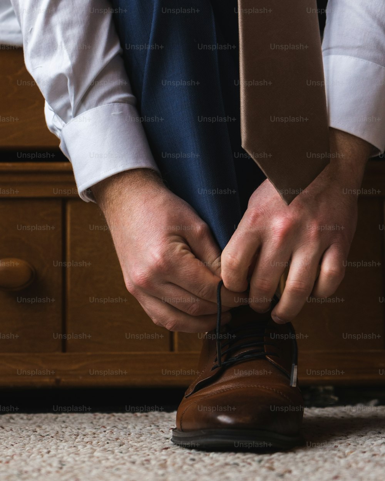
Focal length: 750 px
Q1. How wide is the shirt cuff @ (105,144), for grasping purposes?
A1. Around 7 cm.

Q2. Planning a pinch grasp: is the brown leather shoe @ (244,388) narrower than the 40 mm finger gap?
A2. No.

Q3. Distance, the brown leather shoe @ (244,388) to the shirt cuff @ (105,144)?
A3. Around 25 cm.

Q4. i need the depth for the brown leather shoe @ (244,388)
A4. Around 61 cm.

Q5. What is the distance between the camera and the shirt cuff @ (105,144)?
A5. Around 68 cm.

